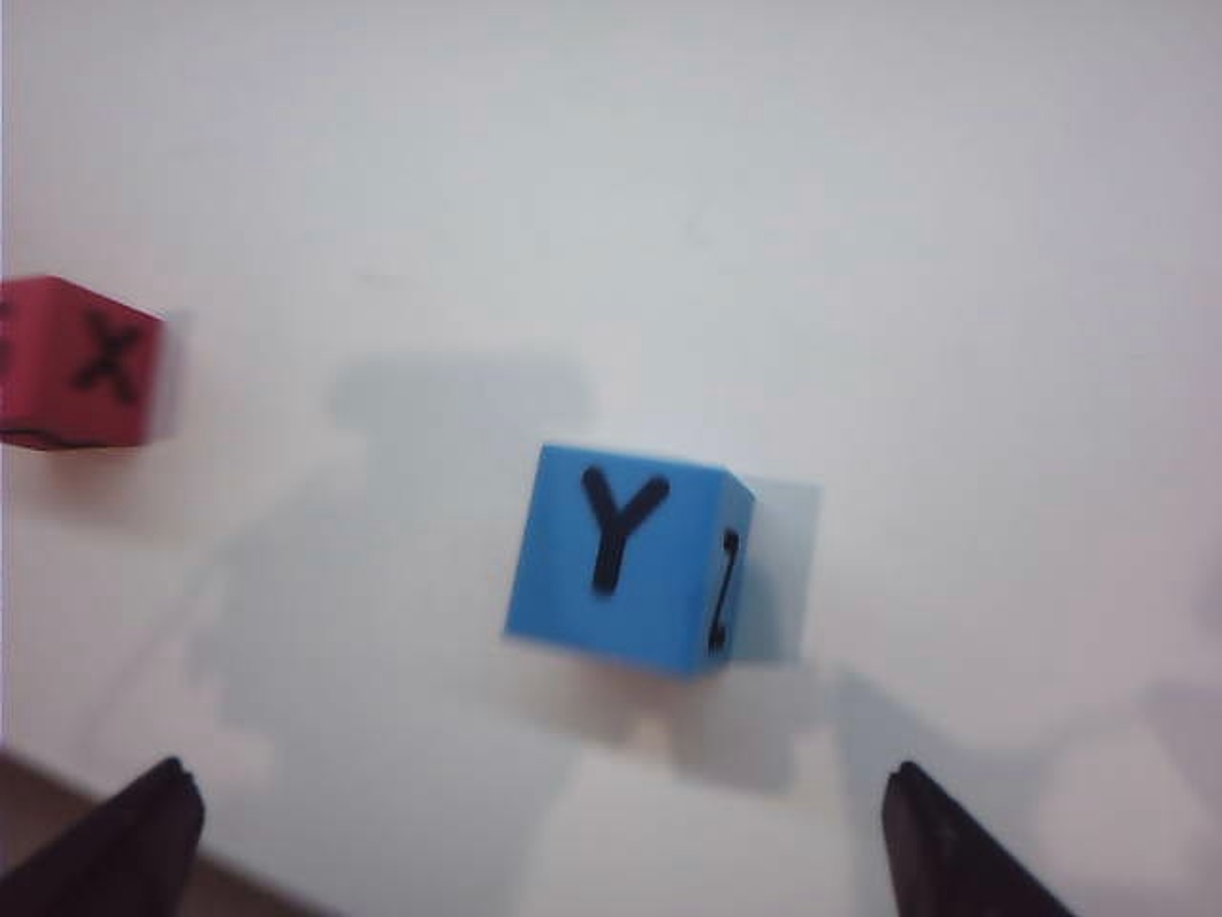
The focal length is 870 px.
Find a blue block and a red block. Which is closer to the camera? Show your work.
Blue block: at (631, 554), depth ≈ 21.6 cm
Red block: at (77, 362), depth ≈ 30.8 cm
Depths: 21.6 < 30.8
Closer: blue block
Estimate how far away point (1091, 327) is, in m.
0.250
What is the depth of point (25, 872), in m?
0.077
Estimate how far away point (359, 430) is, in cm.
31.0
